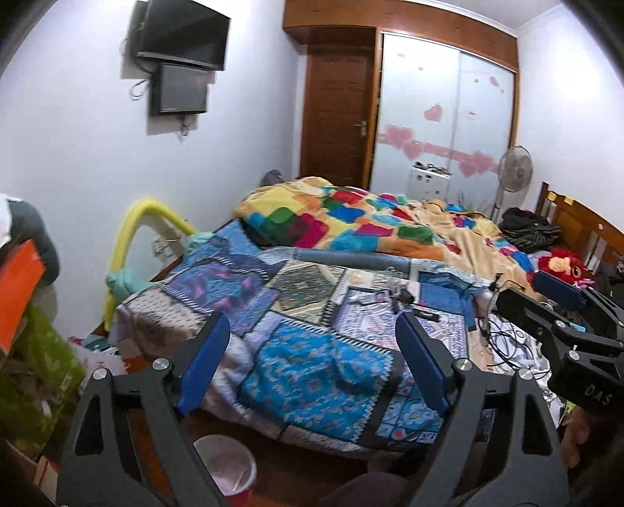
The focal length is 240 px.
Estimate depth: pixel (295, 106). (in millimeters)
2611 mm.
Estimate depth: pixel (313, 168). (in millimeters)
2972 mm.
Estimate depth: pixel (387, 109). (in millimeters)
1882 mm.
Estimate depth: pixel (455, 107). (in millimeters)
1670 mm.
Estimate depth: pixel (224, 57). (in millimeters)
1070 mm.
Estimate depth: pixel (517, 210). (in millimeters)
1120 mm.
